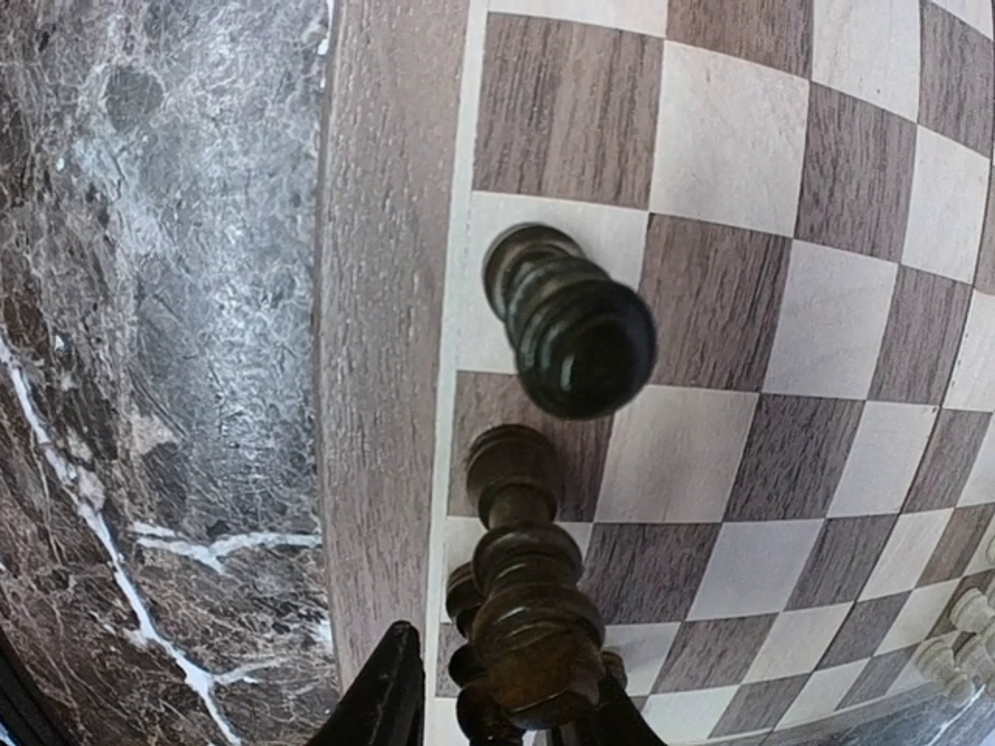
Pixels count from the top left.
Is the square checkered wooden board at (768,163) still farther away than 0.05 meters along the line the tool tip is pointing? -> No.
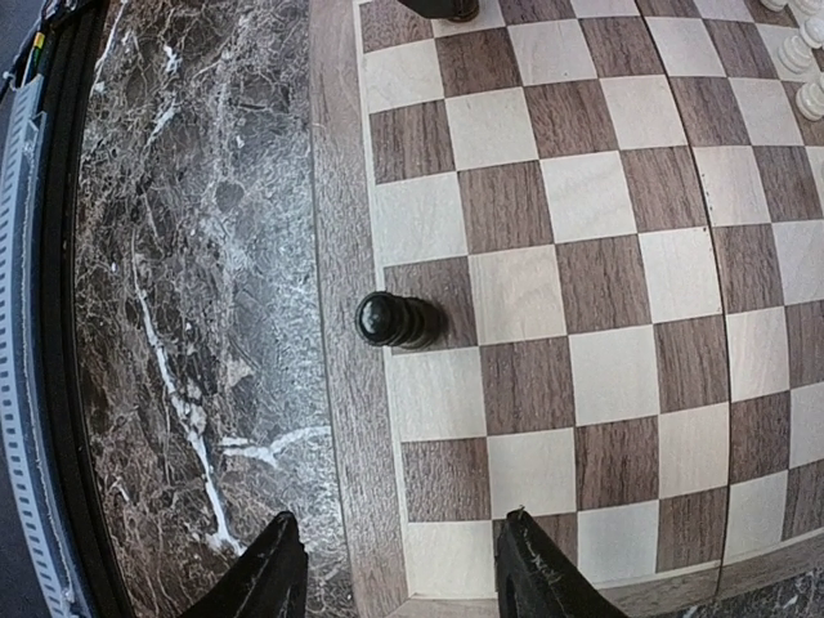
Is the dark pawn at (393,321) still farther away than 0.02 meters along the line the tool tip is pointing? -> Yes.
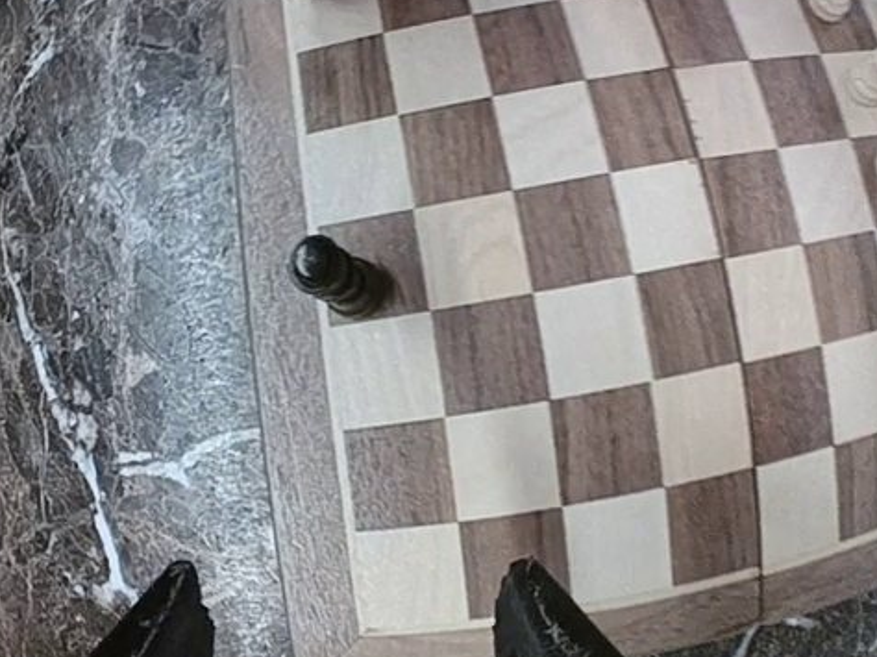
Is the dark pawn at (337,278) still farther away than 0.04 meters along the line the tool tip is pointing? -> Yes.
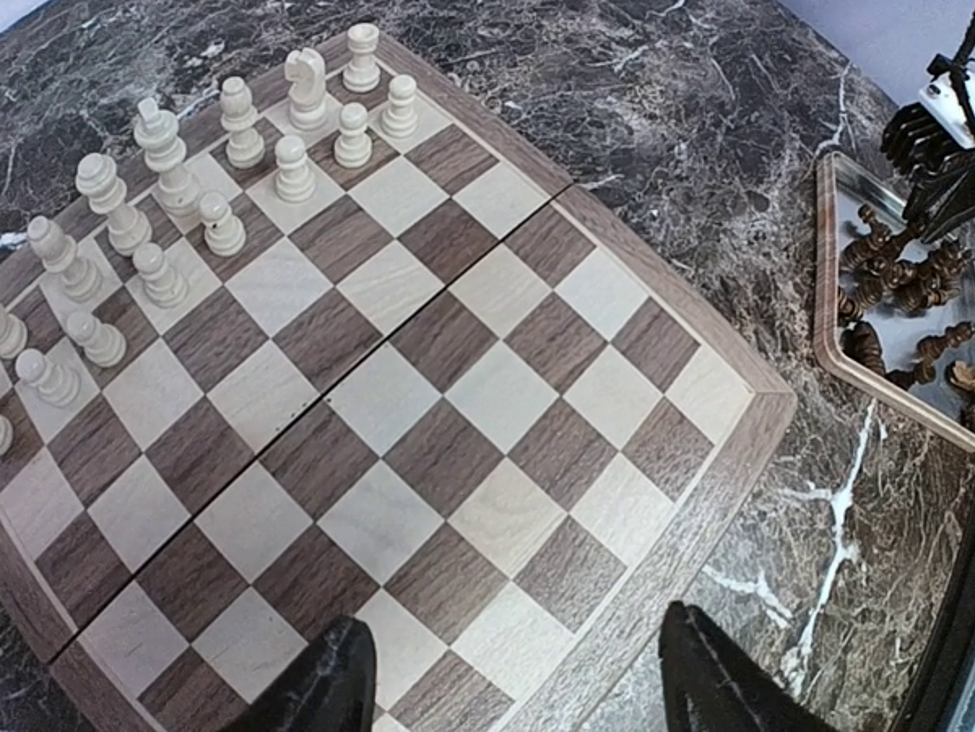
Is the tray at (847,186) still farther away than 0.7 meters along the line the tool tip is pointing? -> No.
